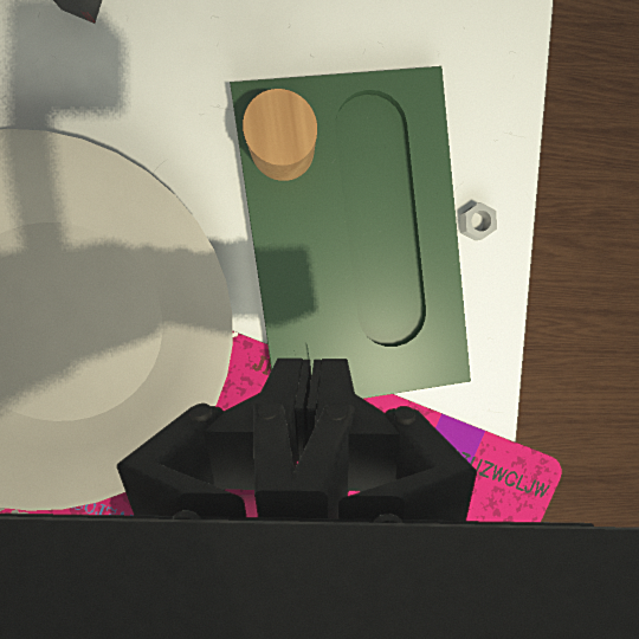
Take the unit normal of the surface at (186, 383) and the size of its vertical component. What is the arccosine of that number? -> 29 deg
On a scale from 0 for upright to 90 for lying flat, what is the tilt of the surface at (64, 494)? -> 61 deg
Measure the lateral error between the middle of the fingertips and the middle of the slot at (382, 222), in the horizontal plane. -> 3 inches
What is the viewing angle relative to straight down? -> 6 deg
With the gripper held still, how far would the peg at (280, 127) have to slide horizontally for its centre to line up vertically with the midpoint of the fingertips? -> 4 inches
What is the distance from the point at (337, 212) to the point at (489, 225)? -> 4 inches
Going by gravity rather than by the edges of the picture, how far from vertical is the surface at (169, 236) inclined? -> 61 deg
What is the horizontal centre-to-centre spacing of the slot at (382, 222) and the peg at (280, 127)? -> 3 inches
